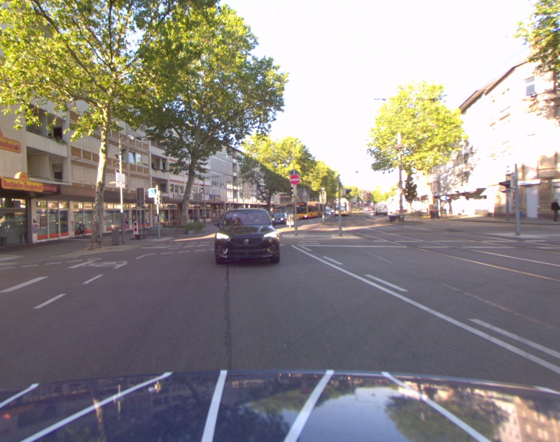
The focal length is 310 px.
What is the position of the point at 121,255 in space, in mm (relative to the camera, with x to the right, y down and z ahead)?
(-7052, 1495, 12761)

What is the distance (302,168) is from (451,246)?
5340 cm

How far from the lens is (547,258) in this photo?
11.2 m

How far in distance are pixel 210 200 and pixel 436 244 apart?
122ft

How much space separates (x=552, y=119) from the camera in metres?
33.2

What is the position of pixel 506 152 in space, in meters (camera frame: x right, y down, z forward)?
(23.21, -7.37, 38.23)

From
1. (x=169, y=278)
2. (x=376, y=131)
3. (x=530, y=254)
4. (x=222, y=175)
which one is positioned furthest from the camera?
(x=222, y=175)

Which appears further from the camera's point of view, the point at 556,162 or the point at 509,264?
the point at 556,162

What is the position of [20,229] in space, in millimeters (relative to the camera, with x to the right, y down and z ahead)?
(-16127, 544, 16873)

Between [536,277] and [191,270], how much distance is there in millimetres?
8316

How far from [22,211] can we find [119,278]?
14.3 meters

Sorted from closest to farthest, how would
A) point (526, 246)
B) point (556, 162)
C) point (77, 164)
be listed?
point (526, 246) < point (77, 164) < point (556, 162)

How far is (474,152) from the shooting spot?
47.7 m

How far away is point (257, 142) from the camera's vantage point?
62577 mm

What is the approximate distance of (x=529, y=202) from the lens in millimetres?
35181

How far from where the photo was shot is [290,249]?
43.3 feet

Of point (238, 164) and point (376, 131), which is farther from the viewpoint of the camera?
point (238, 164)

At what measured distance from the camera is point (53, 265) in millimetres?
10134

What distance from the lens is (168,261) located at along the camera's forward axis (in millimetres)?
10394

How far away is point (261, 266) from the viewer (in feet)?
30.8

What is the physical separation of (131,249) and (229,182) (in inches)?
1893

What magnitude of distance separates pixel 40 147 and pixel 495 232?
2812cm

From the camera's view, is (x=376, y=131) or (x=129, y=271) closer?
(x=129, y=271)
